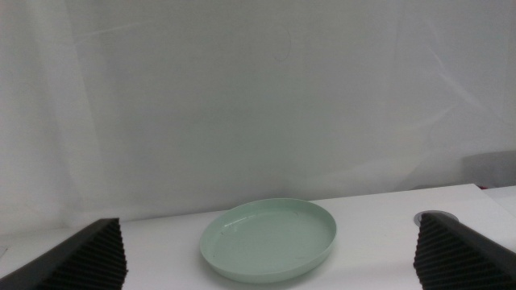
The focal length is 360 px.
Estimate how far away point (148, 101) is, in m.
0.567
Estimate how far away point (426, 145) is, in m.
0.628
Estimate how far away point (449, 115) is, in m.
0.616
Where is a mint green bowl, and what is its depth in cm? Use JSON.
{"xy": [268, 241], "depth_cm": 50.5}
